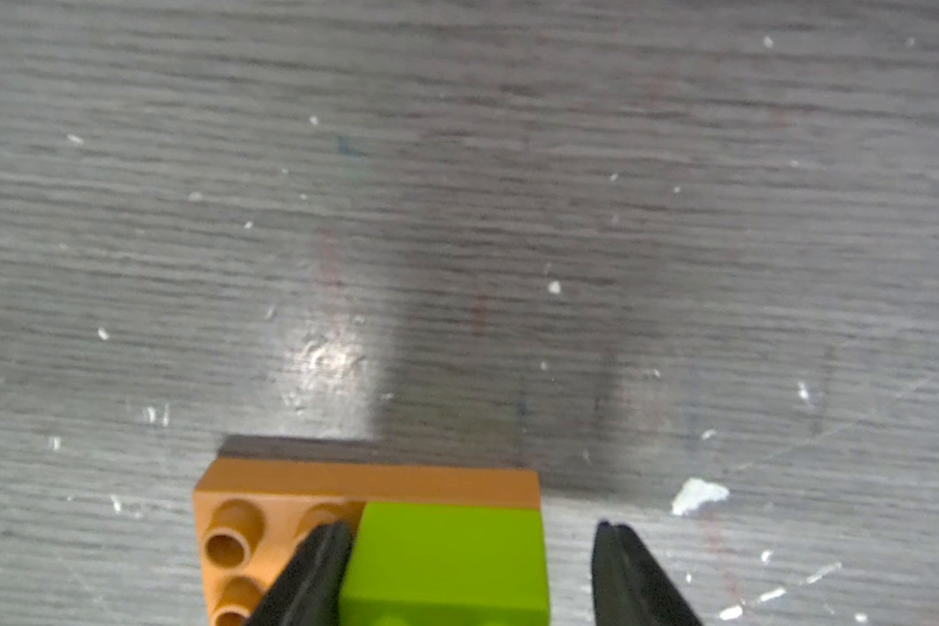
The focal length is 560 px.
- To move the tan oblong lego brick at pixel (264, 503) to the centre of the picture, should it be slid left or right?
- right
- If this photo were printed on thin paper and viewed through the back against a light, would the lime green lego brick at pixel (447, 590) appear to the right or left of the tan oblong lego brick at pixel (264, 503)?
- left
